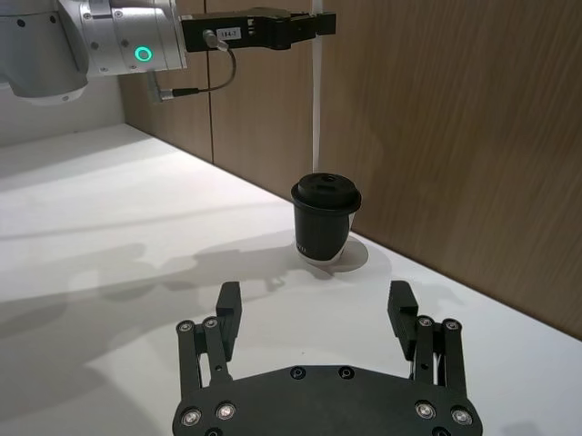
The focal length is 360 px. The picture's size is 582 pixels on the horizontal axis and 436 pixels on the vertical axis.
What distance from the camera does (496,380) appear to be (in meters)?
0.351

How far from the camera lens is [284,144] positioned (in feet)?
1.928

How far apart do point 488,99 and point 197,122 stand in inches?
21.05

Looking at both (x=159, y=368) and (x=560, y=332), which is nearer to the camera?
(x=159, y=368)

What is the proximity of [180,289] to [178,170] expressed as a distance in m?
0.337

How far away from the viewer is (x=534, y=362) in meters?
0.371

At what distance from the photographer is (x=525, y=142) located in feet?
1.180

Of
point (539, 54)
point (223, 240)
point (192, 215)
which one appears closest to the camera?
point (539, 54)

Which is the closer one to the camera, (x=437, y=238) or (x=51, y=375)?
(x=51, y=375)

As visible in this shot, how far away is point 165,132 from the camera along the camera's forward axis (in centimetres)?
81.7

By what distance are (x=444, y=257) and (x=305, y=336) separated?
22.1 centimetres

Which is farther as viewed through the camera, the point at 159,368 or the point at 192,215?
the point at 192,215

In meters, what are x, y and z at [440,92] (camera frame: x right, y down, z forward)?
(0.164, -0.140, 0.395)

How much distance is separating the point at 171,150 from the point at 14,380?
21.34 inches

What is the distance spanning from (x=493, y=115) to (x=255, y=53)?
35.6cm

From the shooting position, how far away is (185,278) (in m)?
0.445

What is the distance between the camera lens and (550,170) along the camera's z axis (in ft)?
1.161

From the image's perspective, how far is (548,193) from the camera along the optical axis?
362 millimetres

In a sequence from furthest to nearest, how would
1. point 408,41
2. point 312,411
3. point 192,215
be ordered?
point 192,215, point 408,41, point 312,411

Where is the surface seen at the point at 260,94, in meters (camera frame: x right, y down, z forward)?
(-0.052, -0.201, 0.577)

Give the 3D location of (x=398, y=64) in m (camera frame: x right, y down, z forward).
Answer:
(0.123, -0.179, 0.413)

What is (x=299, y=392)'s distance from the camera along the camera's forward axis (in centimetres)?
11.0

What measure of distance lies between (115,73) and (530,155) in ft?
1.328
